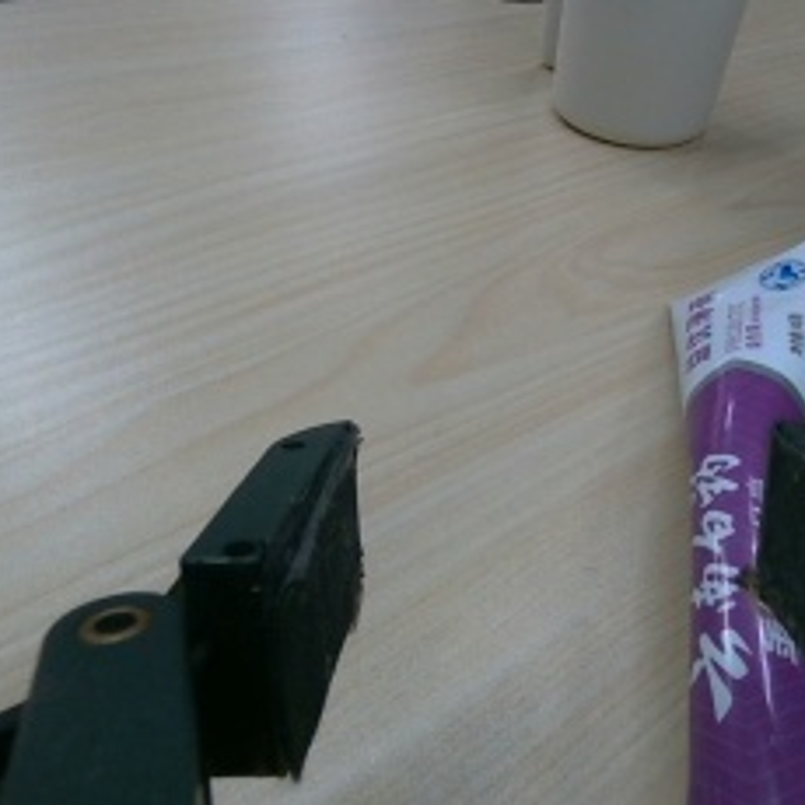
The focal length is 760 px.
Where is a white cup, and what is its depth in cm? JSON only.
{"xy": [642, 47], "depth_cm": 28.9}
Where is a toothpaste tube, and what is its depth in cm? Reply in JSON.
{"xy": [775, 789], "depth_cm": 10.4}
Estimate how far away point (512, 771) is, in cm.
13.0
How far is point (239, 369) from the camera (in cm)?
19.6
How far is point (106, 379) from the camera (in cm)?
18.8
